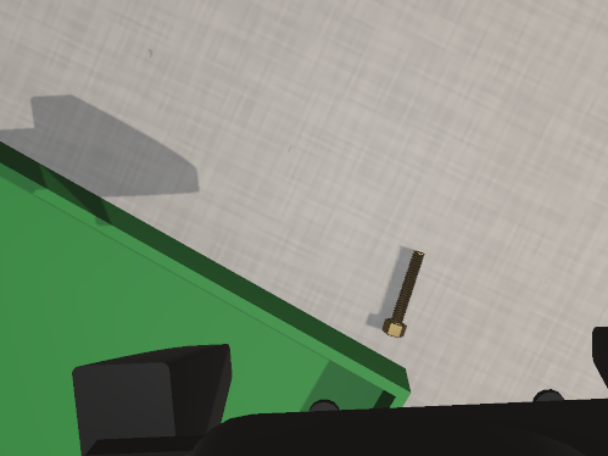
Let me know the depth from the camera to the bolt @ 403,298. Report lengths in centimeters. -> 25.4 cm.
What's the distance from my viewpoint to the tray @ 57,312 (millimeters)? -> 269 mm.
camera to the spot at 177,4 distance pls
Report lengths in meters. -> 0.253 m.
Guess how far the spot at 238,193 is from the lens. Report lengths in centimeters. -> 26.0 cm.
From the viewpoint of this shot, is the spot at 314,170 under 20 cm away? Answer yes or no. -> No.
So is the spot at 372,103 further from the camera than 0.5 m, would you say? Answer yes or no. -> No.
